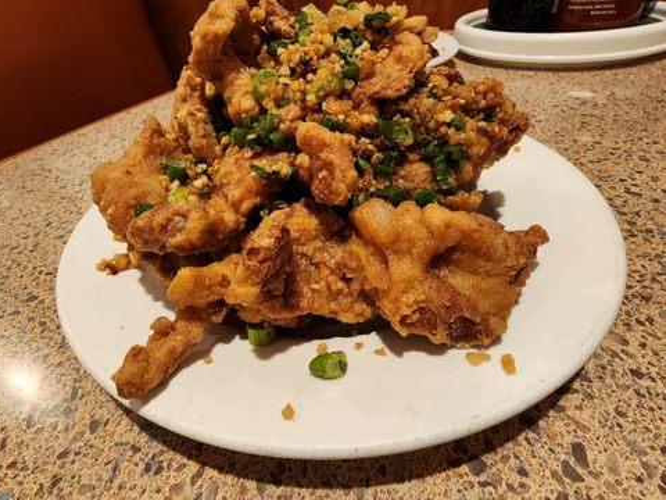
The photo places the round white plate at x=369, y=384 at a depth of 8.9 inches.
